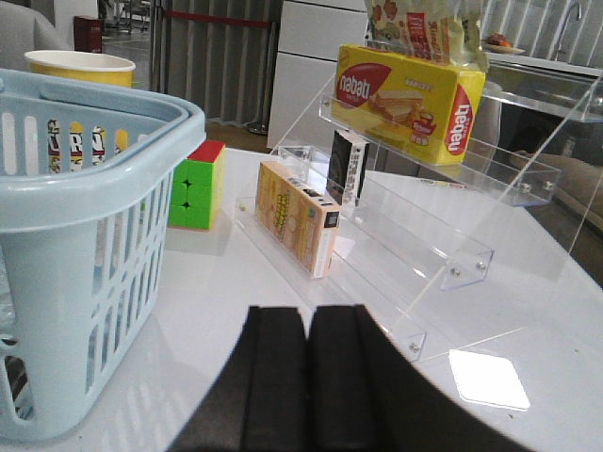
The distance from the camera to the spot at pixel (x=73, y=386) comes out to twenty-eight centimetres.
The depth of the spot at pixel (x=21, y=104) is thirty-eight centimetres.
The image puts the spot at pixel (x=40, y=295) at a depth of twenty-three centimetres.
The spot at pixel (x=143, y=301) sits thirty-seven centimetres from the camera.
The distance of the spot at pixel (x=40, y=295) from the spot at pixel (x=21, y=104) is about twenty-three centimetres.
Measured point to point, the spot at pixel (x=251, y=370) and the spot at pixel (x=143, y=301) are thirty-one centimetres apart.
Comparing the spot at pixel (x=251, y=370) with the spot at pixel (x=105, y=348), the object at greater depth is the spot at pixel (x=105, y=348).
